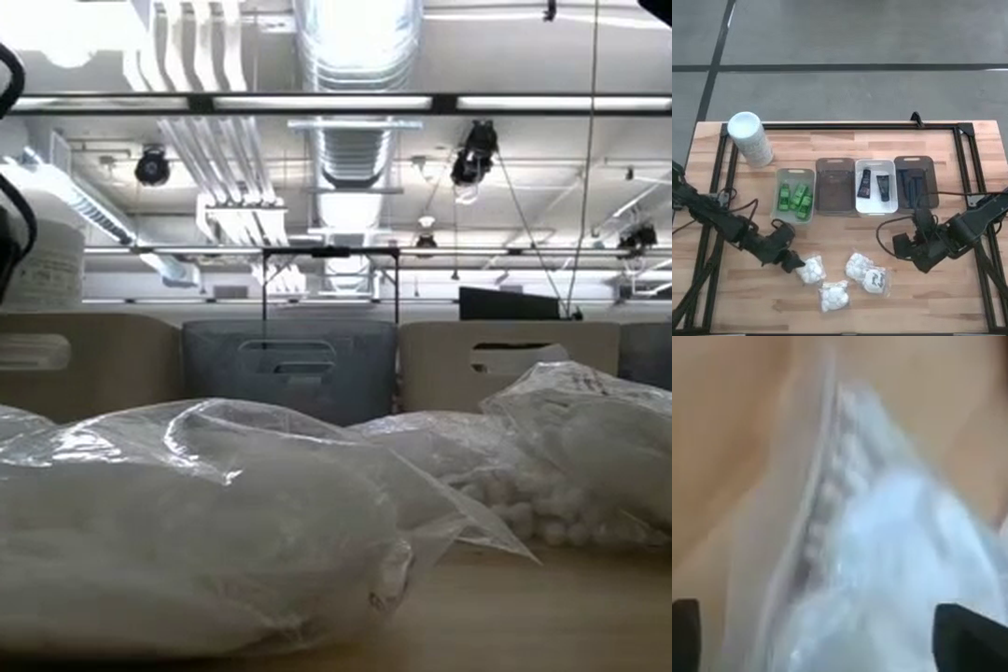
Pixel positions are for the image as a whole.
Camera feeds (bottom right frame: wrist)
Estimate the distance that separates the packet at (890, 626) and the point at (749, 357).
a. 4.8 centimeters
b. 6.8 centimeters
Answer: b.
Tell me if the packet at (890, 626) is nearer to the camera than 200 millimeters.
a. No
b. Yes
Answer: b.
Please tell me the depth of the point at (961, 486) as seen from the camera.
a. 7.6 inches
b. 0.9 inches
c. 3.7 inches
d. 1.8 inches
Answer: a.
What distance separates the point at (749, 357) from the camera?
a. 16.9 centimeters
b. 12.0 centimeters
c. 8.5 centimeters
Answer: b.
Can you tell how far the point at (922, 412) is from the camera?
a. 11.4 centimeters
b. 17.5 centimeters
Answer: b.
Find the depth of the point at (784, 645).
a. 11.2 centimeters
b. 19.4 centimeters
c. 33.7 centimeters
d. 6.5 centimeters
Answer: a.
